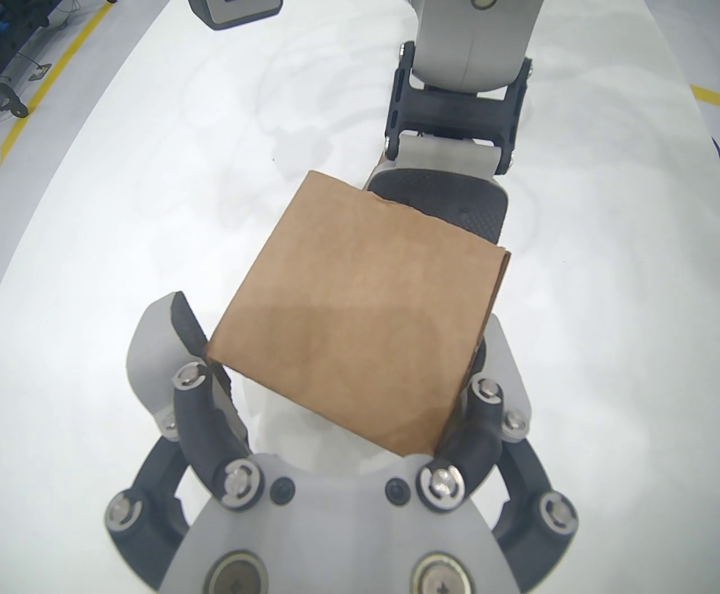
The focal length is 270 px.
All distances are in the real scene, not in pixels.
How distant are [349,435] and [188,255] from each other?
156 mm

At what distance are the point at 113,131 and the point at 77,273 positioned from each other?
0.435 feet

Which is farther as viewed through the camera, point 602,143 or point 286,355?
point 602,143

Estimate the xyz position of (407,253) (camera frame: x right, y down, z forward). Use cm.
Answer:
(2.2, -1.7, 9.3)

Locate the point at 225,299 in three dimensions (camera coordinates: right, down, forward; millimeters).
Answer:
(-76, -2, 173)

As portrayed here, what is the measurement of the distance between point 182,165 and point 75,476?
0.221 m

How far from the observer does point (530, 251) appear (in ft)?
0.586

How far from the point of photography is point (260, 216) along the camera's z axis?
0.622 ft

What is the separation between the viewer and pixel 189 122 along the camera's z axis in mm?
216

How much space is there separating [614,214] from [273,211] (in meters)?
0.251

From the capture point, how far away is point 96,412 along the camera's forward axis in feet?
0.509

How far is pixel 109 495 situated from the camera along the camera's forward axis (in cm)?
14.2

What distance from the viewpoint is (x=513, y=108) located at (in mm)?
95

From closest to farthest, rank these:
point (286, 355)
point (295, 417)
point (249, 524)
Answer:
point (249, 524), point (286, 355), point (295, 417)

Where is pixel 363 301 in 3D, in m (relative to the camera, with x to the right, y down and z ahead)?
(0.006, 0.000, 0.089)

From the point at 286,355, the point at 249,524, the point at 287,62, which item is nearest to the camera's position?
the point at 249,524

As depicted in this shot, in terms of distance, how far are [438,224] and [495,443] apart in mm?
71

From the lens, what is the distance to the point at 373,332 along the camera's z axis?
87mm

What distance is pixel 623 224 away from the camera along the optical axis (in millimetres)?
183

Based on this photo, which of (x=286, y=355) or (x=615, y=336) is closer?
(x=286, y=355)

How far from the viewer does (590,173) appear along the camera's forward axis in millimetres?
196

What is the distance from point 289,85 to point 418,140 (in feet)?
0.625
